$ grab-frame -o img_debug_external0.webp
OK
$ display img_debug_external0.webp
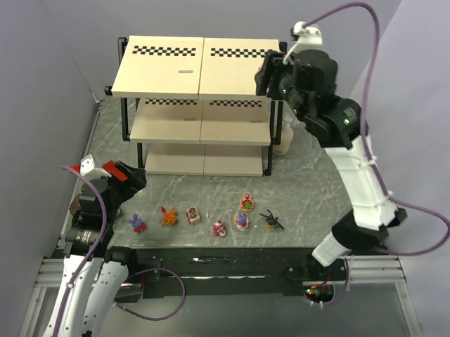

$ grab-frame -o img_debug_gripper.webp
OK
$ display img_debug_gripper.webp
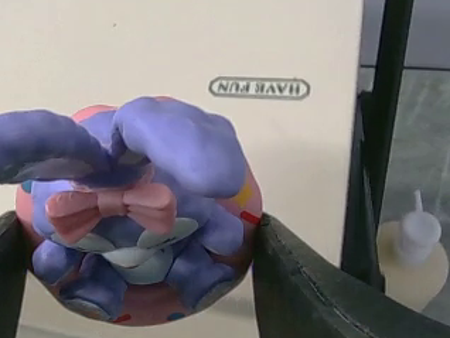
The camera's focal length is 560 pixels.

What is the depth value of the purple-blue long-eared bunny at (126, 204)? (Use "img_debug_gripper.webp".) ~0.112 metres
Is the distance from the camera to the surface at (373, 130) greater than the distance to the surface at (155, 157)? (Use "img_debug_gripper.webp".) yes
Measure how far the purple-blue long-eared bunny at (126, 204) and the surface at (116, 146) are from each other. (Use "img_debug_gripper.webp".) ~0.012 metres
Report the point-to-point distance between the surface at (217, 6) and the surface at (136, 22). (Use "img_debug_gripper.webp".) ~0.039 metres
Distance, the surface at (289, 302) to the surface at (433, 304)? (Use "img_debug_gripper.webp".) ~0.561 metres
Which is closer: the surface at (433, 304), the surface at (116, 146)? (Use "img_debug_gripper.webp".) the surface at (116, 146)
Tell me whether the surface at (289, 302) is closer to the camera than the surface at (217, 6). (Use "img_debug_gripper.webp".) yes
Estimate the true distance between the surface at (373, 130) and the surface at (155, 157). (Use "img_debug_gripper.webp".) ~0.238 metres
